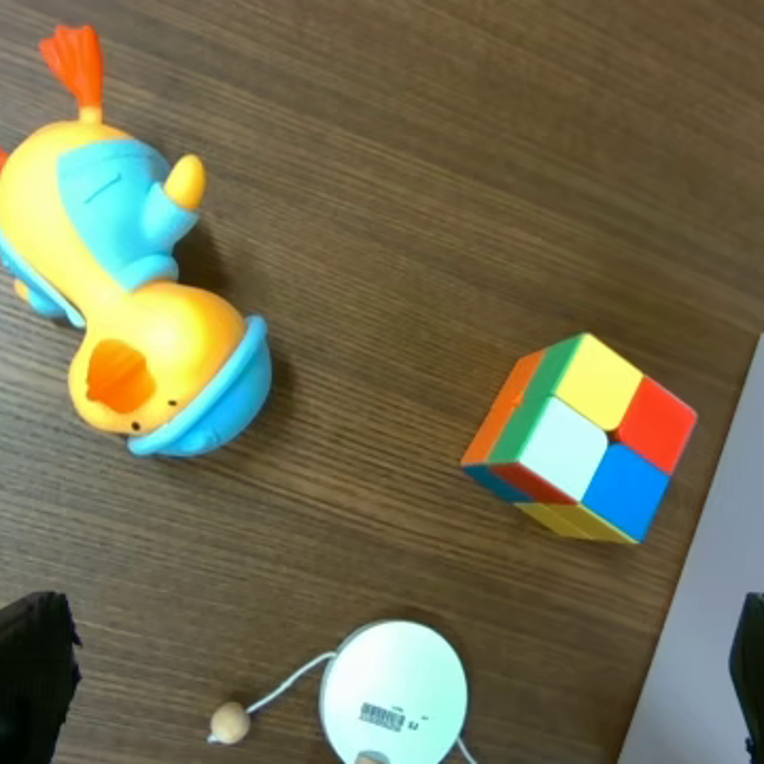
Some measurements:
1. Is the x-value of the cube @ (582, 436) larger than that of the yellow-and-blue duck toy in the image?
Yes.
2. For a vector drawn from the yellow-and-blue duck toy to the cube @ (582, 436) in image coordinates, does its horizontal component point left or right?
Right.
